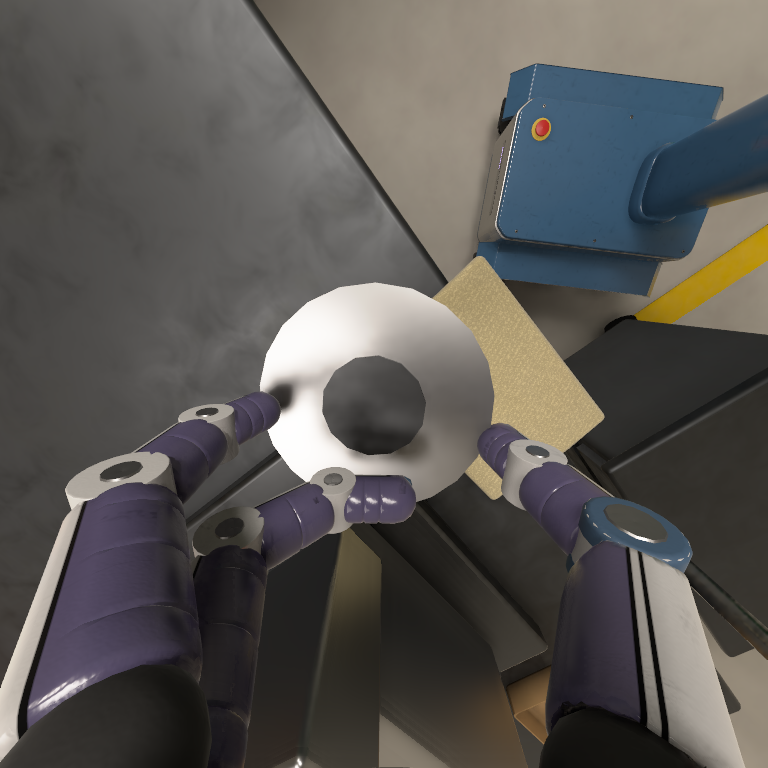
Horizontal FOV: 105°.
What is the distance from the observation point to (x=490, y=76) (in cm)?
91.7

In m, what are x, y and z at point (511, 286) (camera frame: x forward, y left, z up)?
(1.103, -0.479, 0.367)

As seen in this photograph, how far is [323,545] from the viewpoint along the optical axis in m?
0.261

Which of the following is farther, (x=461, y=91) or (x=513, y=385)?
(x=461, y=91)

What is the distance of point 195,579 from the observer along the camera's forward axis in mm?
66

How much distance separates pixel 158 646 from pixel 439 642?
402 mm

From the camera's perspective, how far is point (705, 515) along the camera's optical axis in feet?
2.049

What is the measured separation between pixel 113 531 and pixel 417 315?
10.1cm

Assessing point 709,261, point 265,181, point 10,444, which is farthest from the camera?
point 709,261

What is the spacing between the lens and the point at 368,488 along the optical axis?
101 mm

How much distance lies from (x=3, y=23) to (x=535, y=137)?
91.9cm

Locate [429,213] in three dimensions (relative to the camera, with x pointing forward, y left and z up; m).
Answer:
(1.031, -0.160, 0.599)

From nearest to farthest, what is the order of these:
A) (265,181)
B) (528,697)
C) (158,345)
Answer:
(265,181), (158,345), (528,697)

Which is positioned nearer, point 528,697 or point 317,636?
point 317,636

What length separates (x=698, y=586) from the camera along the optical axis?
17.33 inches

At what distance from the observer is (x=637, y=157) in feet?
2.467

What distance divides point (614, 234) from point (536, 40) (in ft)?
2.167

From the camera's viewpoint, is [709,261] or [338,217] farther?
[709,261]

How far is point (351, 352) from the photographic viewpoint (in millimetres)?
120

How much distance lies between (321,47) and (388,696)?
4.762ft

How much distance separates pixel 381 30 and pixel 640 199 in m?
0.901

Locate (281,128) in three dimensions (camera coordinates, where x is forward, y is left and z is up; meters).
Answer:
(0.283, 0.099, 0.247)

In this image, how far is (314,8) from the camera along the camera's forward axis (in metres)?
0.871
